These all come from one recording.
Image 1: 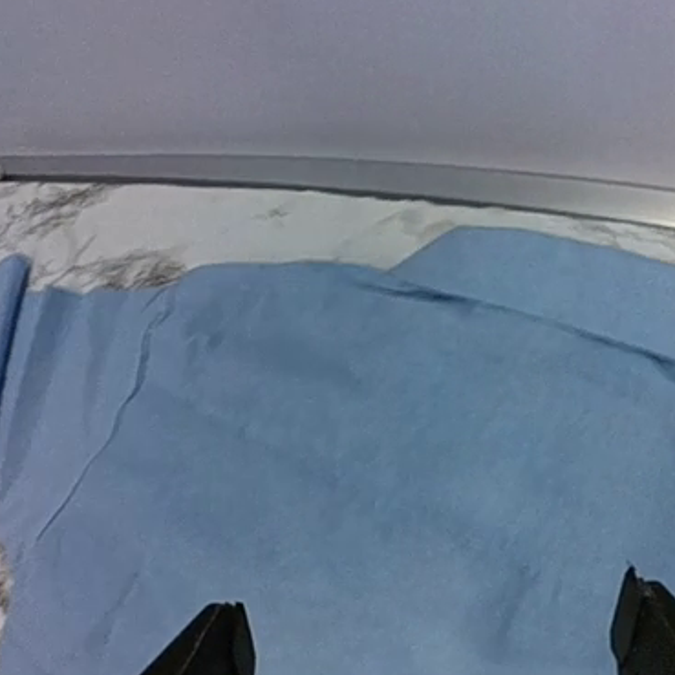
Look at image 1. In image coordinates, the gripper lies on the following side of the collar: left.
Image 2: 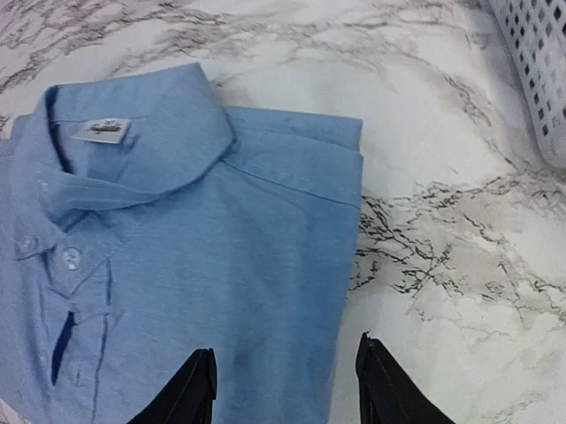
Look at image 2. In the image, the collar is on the left.
